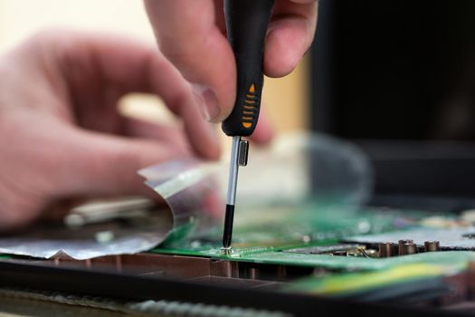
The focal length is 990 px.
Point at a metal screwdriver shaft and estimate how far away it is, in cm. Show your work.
Position in the image: (231, 194)
Edge pixels: (225, 250), (236, 137)
Apparent size = √((236 − 225)² + (250 − 137)²) = 114 px
True size ≈ 4.4 cm
Depth = focal length × true size ÷ apparent size = 990 × 4.4 ÷ 114 = 38.2 cm
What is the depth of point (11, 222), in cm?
49.8
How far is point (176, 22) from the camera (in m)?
0.348
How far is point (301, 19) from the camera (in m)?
0.375
